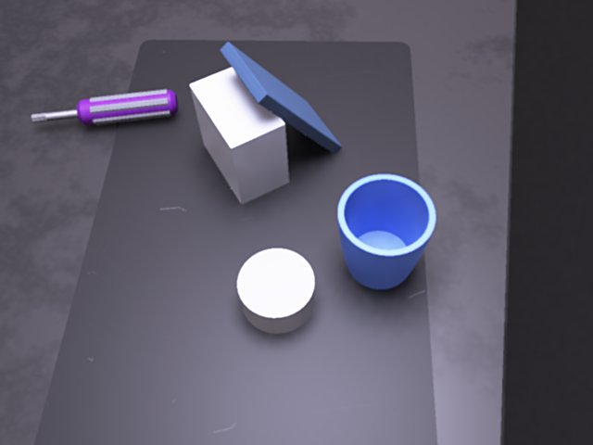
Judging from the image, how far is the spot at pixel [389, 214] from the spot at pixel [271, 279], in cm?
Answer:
7.9
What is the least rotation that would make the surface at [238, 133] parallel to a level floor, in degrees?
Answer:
0
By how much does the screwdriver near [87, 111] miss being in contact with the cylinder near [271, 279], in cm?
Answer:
13.5
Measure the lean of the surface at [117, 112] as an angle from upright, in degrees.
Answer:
23
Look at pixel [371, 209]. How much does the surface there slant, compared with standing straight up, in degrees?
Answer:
8
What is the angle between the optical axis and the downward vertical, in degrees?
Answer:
33
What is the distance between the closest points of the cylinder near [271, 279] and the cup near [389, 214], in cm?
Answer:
2.0
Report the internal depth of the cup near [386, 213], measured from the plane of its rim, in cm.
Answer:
4.5
